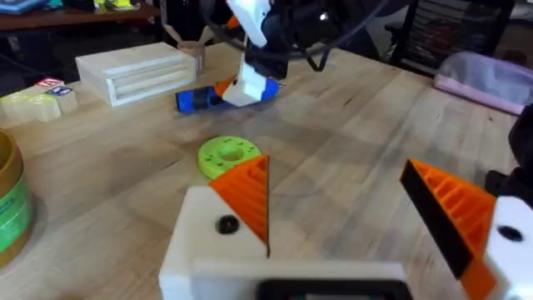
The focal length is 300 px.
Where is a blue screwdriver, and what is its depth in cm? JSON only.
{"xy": [204, 98], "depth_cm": 54.5}
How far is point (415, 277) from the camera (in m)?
0.335
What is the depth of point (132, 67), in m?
0.567
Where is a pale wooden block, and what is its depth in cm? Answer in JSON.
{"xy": [136, 71], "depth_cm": 57.1}
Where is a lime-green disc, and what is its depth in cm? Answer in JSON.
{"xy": [228, 156], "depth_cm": 45.2}
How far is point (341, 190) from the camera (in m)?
0.435
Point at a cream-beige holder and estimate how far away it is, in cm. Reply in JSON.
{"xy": [192, 55], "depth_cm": 65.8}
